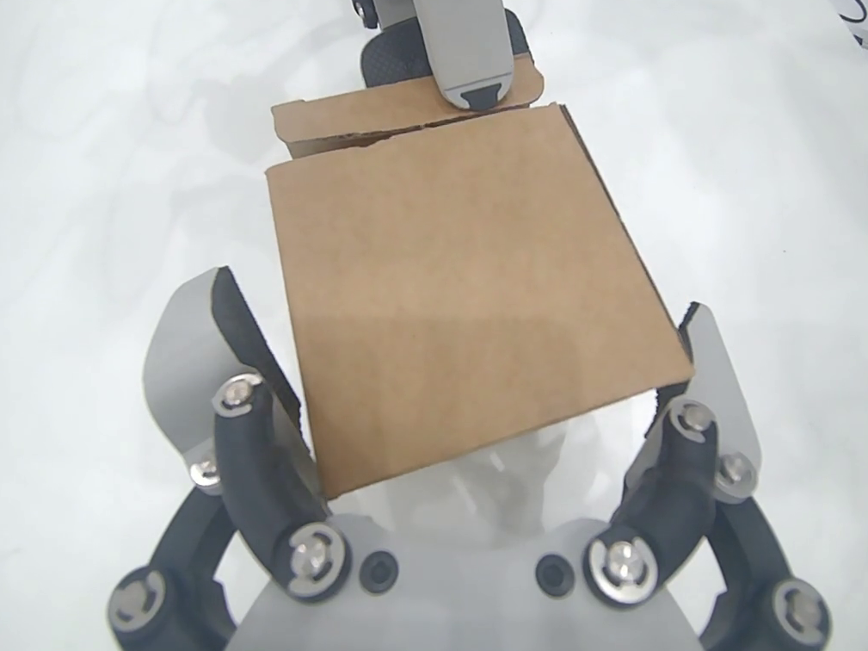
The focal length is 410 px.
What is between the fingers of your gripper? A brown cardboard box
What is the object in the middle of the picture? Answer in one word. Box
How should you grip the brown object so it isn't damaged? Gently, without crushing its sides
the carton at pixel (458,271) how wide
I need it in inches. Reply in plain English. About 3.3 inches across.
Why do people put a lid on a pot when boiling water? A lid traps heat, so the water boils faster.
